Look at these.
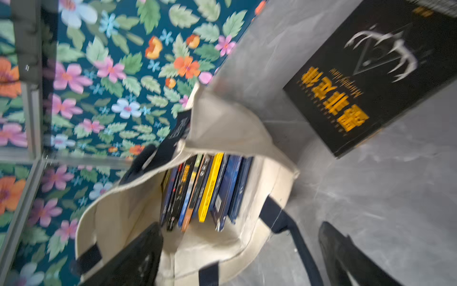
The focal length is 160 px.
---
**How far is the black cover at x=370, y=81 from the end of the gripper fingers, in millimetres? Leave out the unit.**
241

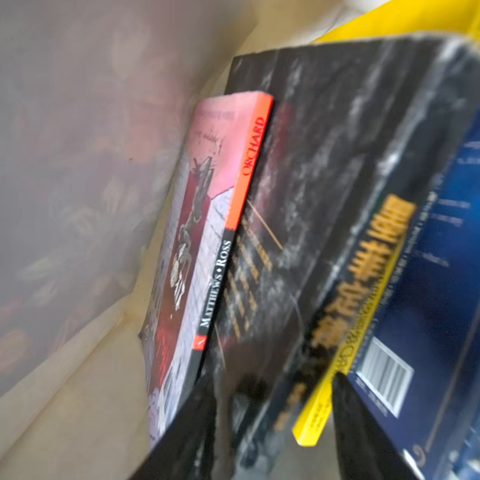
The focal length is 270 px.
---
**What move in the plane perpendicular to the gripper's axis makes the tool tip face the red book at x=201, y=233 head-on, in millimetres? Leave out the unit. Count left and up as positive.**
30, 32

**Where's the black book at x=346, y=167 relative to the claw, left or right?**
right

